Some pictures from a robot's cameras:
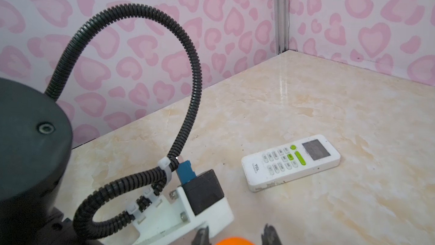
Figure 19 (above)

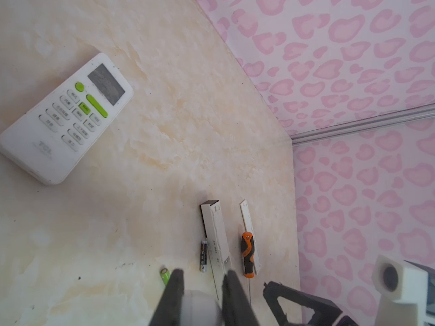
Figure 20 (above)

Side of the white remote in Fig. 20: left.
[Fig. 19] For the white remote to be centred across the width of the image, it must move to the left.
